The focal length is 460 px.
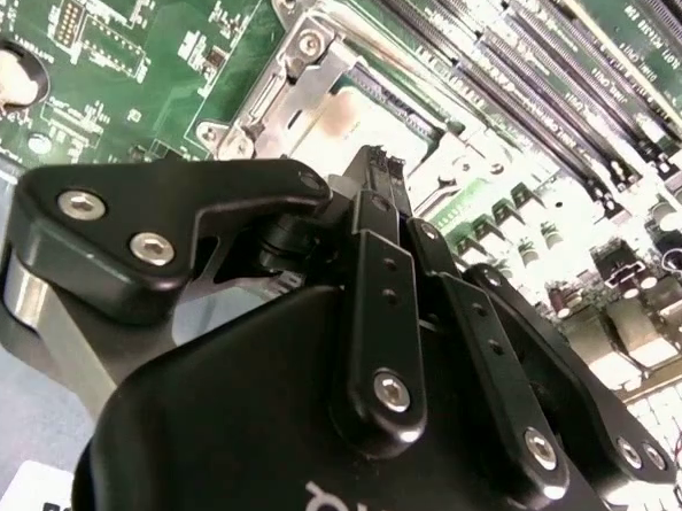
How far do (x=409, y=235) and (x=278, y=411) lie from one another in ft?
0.241

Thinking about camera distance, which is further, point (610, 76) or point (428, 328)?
point (610, 76)

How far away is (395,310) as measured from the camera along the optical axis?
3.34 inches

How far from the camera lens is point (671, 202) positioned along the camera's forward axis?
177 mm

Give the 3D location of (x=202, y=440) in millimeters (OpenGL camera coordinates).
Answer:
(-17, -23, -56)

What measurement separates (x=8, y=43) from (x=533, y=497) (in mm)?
200

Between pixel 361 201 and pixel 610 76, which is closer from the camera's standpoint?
pixel 361 201

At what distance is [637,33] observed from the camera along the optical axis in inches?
5.56

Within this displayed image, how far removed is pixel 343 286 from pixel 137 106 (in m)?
0.123

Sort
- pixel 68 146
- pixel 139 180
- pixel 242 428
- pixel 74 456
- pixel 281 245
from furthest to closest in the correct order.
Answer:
pixel 68 146
pixel 74 456
pixel 281 245
pixel 139 180
pixel 242 428

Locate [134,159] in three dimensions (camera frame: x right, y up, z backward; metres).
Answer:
(-0.083, 0.039, -0.182)

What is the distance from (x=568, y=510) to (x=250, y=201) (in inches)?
3.23

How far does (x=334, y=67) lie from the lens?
148mm

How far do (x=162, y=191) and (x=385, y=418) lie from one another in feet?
0.189

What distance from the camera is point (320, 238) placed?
4.57 inches

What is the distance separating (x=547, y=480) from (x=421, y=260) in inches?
2.37

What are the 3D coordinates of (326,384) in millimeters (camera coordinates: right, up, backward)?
(-2, -21, -73)

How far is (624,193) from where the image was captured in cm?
16.3

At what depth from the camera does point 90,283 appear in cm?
7.0

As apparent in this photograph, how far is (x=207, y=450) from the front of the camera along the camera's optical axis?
0.055 m

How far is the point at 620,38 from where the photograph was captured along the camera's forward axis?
142 mm

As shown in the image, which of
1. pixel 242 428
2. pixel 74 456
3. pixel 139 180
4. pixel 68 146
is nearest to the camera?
pixel 242 428

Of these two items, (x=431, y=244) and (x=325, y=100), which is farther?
(x=325, y=100)
